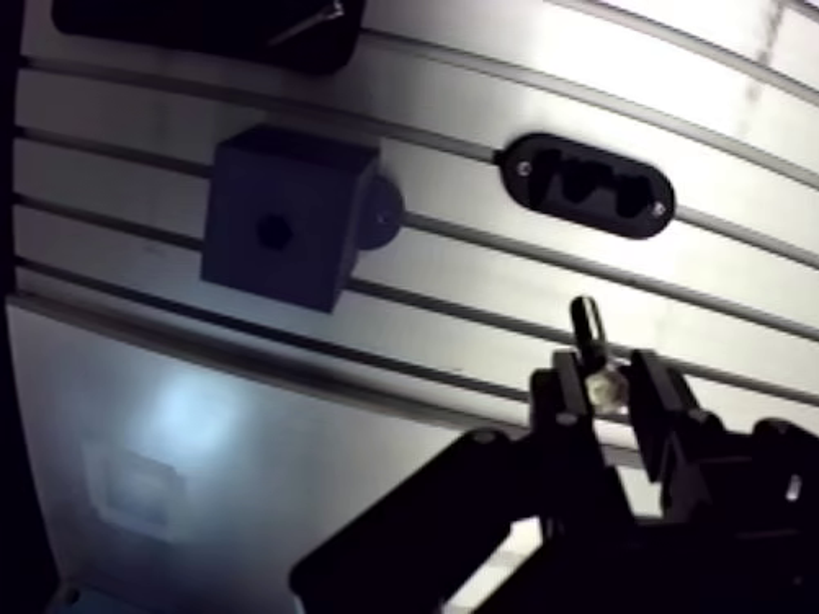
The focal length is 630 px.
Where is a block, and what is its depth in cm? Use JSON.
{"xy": [286, 214], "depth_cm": 29.2}
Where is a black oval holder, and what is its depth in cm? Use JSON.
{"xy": [592, 185], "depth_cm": 34.2}
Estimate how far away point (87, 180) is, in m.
0.35
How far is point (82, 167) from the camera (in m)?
0.34
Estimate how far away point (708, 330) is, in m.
0.40
